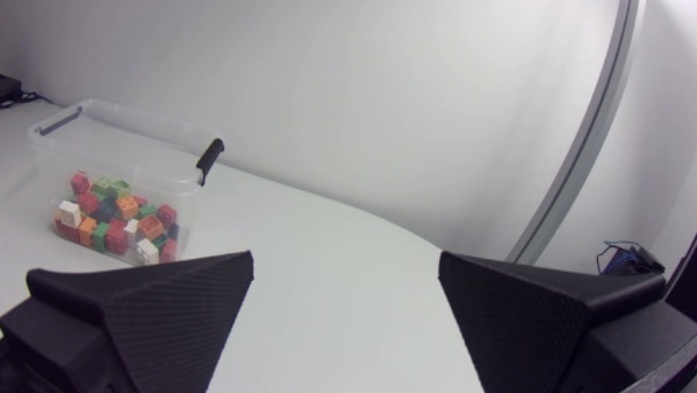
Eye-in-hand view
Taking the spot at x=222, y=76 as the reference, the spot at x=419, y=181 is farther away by 14 cm.
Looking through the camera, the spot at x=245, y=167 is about 76 cm away.
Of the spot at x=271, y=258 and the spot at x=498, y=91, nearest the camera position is the spot at x=271, y=258.
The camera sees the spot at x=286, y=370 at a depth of 33 cm.
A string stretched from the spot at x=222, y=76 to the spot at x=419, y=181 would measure 57 cm.
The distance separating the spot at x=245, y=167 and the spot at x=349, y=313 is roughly 48 cm.
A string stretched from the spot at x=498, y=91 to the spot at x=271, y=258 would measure 67 cm.
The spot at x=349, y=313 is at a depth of 46 cm.
